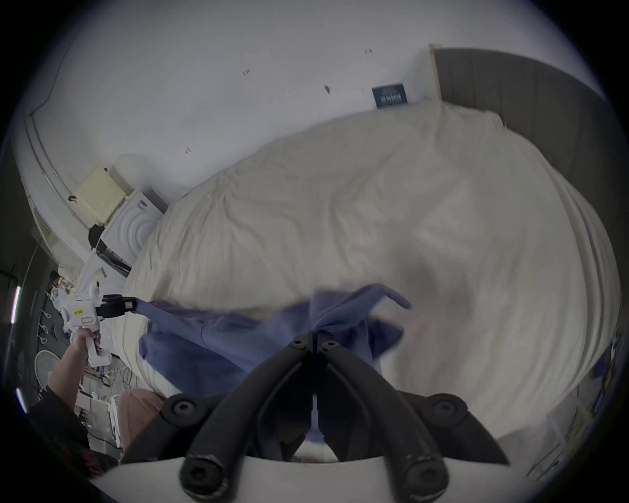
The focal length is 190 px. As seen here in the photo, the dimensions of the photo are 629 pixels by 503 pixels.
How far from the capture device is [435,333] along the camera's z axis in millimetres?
178

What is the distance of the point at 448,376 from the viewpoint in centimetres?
14.3

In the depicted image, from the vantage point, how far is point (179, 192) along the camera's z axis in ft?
4.099

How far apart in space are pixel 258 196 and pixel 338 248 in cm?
34.5

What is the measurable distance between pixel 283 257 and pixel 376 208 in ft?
0.631

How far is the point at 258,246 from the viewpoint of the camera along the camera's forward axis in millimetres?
393

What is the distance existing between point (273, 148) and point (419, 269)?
0.870 metres

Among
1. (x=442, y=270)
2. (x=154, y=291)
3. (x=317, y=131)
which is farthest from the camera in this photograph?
(x=317, y=131)

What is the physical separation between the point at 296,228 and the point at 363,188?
0.159 m

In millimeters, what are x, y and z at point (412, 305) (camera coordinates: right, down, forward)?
(125, 68, 209)

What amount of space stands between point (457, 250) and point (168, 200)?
76.37 inches

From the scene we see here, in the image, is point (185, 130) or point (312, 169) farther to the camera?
point (185, 130)

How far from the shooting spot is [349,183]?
386 mm

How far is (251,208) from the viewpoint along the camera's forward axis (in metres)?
0.501

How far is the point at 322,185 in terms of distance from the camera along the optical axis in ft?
1.388

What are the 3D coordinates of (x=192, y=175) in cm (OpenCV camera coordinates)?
(-92.4, -57.6, 113.7)

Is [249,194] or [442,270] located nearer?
[442,270]

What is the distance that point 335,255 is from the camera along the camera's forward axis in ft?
0.964

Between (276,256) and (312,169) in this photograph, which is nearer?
(276,256)

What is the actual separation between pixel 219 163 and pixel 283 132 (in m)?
0.501

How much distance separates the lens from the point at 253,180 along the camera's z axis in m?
0.643

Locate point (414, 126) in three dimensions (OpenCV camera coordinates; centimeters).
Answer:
(32.0, -40.1, 45.0)

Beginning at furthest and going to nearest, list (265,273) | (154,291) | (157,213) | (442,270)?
(157,213) → (154,291) → (265,273) → (442,270)
